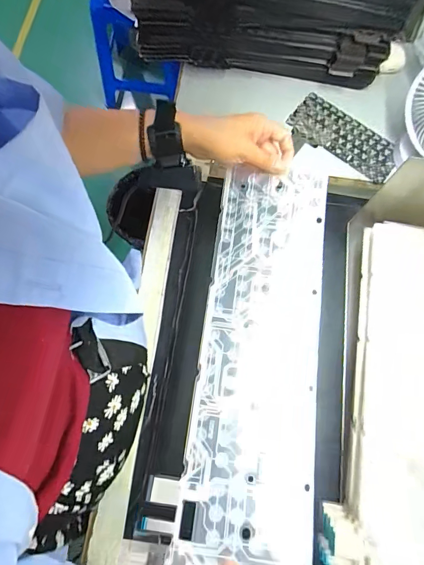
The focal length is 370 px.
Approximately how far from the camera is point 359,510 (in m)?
0.411

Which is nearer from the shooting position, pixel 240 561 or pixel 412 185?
pixel 240 561

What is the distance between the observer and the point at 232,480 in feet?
1.162

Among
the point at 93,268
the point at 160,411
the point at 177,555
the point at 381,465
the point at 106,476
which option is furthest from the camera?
the point at 160,411

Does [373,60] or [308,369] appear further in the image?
[373,60]

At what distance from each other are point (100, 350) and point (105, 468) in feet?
0.379

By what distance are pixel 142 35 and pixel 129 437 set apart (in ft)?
1.869

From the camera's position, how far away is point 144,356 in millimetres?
420

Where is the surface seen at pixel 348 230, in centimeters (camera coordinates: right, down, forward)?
(21.0, -8.1, 56.3)

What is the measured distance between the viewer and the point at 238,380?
15.19 inches

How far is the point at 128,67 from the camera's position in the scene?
1.492 meters

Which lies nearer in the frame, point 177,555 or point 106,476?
point 177,555

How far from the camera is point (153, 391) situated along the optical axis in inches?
19.50

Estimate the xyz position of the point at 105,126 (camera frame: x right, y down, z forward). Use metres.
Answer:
(-0.118, -0.173, 0.401)

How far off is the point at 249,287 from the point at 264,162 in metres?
0.148

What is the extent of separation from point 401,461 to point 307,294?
0.217 meters

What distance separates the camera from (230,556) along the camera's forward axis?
0.330m

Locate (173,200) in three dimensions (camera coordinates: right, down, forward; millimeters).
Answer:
(-59, -126, 559)

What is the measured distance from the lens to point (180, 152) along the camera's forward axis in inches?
16.32

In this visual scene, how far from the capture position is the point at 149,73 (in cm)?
146.7

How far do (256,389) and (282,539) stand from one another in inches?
5.03

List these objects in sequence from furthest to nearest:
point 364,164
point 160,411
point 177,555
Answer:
point 364,164 → point 160,411 → point 177,555

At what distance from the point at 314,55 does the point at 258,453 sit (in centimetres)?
55.5
